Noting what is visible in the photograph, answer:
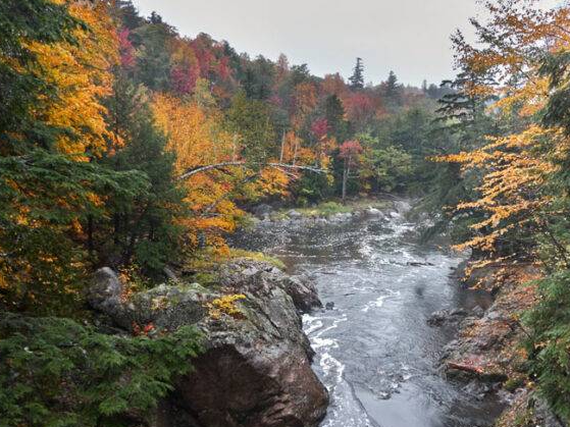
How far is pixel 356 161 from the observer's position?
2266 inches

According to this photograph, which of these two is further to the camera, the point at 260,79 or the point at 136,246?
the point at 260,79

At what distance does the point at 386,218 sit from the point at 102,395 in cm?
4805

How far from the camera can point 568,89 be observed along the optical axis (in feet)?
20.5

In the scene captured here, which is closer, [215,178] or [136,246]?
[136,246]

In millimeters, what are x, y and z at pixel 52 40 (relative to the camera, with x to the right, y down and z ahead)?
(-3286, -2457, 5774)

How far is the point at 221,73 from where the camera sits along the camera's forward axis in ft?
223

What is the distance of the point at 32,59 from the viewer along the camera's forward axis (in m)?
6.31

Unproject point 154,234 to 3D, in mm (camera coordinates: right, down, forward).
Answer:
(-4149, 683, 12793)

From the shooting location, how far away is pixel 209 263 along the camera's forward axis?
14.9 meters

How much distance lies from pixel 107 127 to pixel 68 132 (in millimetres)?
7988

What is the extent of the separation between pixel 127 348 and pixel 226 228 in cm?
1264

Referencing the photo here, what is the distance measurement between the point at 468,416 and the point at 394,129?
62.4 metres

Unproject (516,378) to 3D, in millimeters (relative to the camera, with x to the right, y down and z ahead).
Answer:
(5671, 4043, 9376)

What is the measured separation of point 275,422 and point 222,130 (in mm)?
33738

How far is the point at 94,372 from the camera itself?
16.2ft

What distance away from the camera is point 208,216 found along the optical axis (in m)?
17.9

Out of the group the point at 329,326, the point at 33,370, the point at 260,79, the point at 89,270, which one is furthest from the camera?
the point at 260,79

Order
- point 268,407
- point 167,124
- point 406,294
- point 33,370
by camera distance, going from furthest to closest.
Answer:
point 167,124 → point 406,294 → point 268,407 → point 33,370

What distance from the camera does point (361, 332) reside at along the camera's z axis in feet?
53.0

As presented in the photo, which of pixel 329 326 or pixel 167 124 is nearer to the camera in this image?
pixel 329 326

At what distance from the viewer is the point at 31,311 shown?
6.60 m

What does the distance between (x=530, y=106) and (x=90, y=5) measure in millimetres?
25602
